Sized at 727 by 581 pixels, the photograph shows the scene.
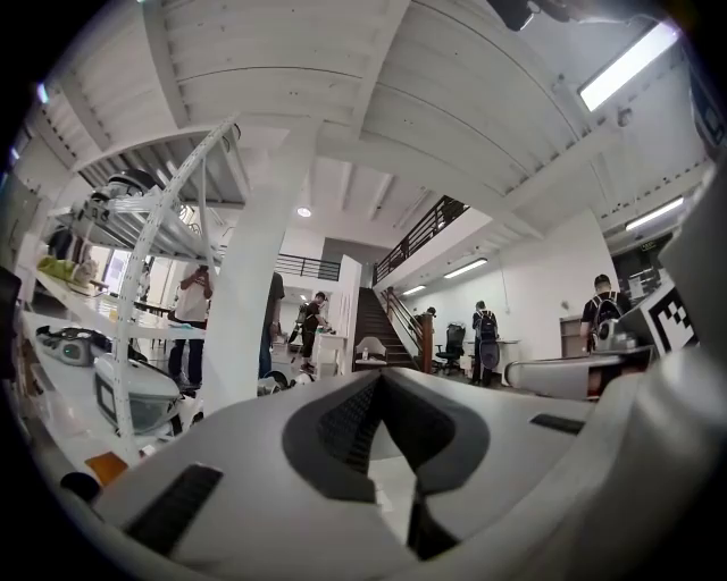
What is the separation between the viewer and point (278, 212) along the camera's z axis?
2.818 ft

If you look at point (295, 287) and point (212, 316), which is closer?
point (212, 316)

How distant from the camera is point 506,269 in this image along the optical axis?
270.1 centimetres

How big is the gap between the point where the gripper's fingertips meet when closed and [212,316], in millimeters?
876

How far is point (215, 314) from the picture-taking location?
0.612 metres

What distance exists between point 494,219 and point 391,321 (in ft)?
11.147

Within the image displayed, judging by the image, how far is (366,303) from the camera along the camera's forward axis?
507.7 cm

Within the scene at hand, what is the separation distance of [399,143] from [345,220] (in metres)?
5.547

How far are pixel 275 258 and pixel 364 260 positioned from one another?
5.850 metres

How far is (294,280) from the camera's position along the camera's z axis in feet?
18.433

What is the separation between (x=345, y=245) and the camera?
6623 millimetres

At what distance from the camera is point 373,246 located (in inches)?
273.15

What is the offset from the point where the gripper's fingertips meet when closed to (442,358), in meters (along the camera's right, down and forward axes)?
(1.470, 1.433, 3.136)

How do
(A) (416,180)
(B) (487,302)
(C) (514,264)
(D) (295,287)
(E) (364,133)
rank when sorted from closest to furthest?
1. (E) (364,133)
2. (A) (416,180)
3. (C) (514,264)
4. (B) (487,302)
5. (D) (295,287)

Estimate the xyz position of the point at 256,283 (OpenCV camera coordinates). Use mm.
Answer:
(-570, -16, 761)

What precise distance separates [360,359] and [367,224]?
226.68 inches

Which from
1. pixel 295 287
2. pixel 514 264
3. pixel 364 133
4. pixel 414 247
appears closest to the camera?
pixel 364 133

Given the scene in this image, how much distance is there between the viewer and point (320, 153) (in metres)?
1.213

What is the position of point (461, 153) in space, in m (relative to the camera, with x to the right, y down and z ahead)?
(0.868, -1.271, 1.283)

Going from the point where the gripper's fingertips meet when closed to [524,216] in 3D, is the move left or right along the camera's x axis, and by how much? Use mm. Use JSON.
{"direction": "right", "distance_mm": 2017}

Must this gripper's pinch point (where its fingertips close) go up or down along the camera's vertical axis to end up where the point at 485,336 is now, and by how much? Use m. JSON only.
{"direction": "down", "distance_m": 0.707}

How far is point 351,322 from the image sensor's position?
2.569 m

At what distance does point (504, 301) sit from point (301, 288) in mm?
5684

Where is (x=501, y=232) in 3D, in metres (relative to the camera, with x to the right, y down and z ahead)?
(2.123, -0.885, 2.330)

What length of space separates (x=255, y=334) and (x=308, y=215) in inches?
219.77

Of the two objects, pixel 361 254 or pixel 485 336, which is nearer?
pixel 485 336

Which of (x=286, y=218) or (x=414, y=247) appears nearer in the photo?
(x=286, y=218)
